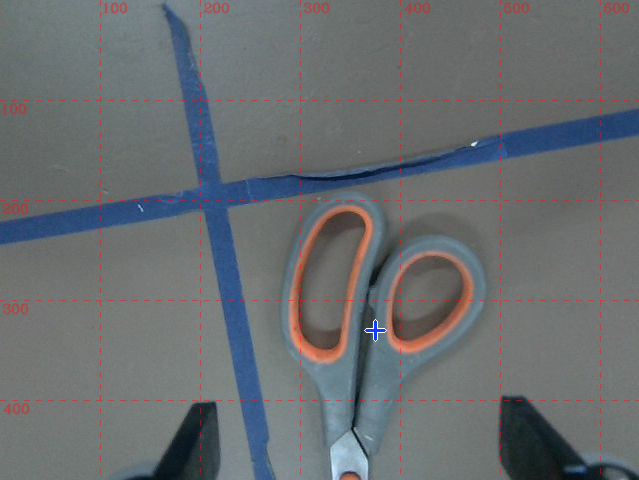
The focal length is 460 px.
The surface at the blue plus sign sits 0.036 meters from the gripper's fingertips.
